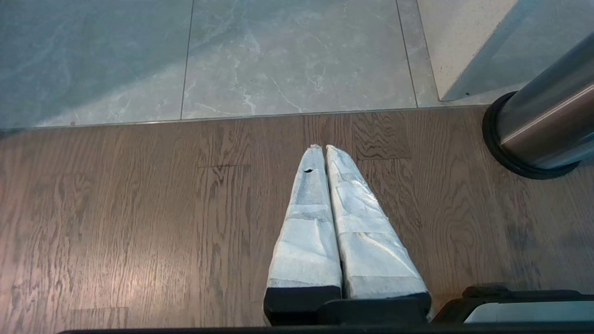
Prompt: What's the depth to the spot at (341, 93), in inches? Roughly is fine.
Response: About 32 in.

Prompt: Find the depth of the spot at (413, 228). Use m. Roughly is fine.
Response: About 0.69 m.

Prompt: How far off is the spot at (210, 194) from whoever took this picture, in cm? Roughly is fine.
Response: About 72 cm.

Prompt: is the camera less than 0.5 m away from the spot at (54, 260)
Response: No.

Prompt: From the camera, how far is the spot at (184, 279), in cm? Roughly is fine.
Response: About 66 cm.

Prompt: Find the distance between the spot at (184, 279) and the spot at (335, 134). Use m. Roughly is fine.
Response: About 0.49 m.

